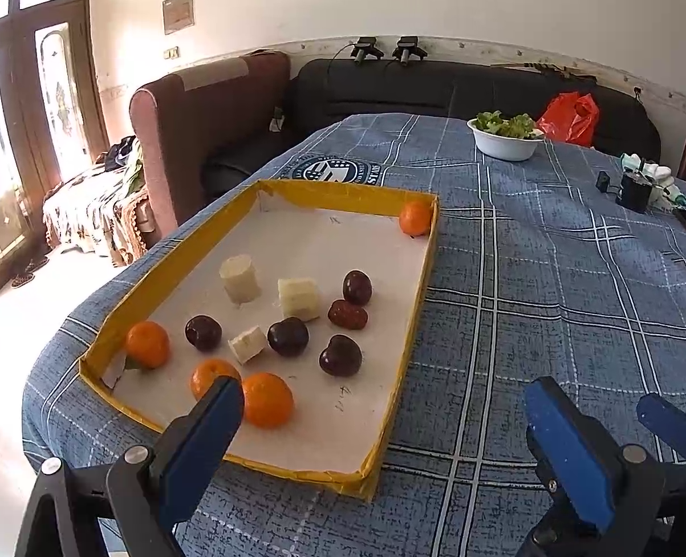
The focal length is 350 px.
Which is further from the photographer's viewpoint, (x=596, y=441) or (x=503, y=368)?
(x=503, y=368)

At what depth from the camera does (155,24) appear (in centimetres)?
184.4

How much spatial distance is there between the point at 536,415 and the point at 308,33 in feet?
6.970

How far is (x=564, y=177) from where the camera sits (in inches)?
20.15

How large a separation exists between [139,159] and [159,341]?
1889 mm

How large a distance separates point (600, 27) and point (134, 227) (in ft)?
8.202

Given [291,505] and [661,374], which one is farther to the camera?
[661,374]

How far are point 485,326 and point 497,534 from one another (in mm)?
170

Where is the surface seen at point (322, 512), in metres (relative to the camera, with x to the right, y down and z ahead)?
(-0.015, 0.129, 0.162)

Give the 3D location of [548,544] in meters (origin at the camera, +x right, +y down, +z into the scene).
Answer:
(0.054, 0.075, 0.063)

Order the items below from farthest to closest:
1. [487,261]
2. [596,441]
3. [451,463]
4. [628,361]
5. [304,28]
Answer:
[304,28]
[487,261]
[628,361]
[451,463]
[596,441]

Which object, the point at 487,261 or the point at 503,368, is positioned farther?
the point at 487,261

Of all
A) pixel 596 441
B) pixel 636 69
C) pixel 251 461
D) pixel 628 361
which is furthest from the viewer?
pixel 636 69

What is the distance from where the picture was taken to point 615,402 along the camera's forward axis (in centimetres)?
19.1

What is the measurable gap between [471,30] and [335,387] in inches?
72.10

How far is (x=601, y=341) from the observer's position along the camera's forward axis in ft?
0.785

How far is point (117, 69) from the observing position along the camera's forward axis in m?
2.189

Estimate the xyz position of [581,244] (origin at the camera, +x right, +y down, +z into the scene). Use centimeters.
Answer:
(28.4, -4.1, 34.9)

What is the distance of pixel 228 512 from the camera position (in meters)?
0.157

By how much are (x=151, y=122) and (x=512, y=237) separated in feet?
4.429

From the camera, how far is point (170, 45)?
1.934 metres

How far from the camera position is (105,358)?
22.6 centimetres

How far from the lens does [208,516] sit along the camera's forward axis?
0.155m
